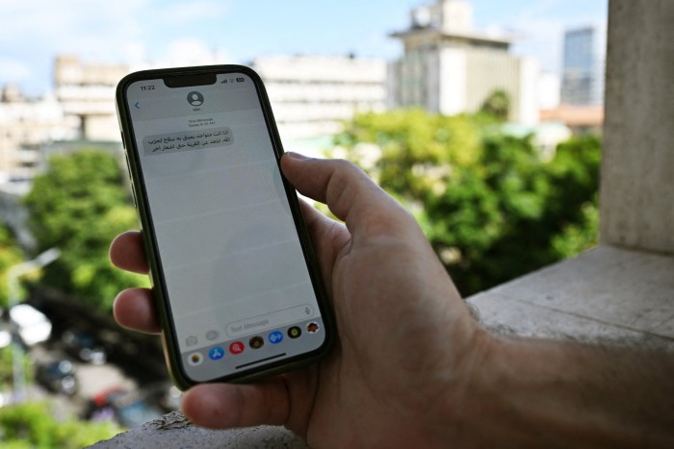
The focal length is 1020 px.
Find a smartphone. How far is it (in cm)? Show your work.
Location: (220, 227)
Edges: (176, 68), (260, 377)
Size in the image = √((260 − 176)² + (377 − 68)²) = 320 px
Physical size ≈ 14.3 cm
Depth = focal length × physical size / size in the image = 1020 × 14.3 / 320 = 45.6 cm
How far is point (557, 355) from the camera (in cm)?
39.2
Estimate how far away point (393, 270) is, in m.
0.408
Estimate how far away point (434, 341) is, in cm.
39.6
